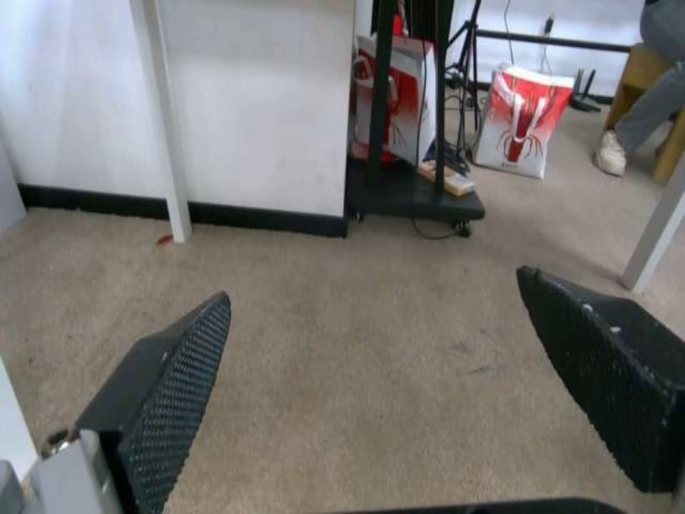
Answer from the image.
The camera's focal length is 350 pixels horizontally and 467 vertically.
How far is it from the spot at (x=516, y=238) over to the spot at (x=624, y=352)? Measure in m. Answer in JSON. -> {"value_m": 1.096}
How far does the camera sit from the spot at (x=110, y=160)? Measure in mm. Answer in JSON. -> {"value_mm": 909}
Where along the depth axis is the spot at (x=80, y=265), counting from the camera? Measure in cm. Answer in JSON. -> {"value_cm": 80.6}
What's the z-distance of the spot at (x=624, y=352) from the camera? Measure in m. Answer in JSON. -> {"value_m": 0.079}
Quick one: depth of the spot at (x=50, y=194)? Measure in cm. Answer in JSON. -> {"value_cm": 94.5}
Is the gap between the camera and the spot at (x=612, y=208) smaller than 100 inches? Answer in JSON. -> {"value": true}
